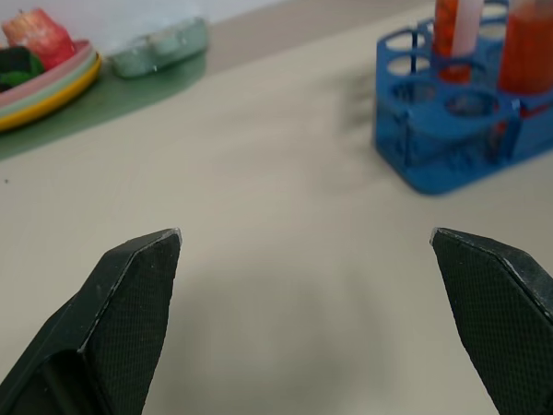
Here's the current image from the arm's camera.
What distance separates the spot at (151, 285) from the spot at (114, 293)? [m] approximately 0.016m
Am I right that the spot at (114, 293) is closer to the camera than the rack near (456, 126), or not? yes
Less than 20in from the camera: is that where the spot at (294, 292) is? yes
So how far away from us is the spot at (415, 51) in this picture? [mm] approximately 255mm
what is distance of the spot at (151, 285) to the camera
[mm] approximately 79mm
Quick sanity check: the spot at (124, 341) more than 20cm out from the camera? no
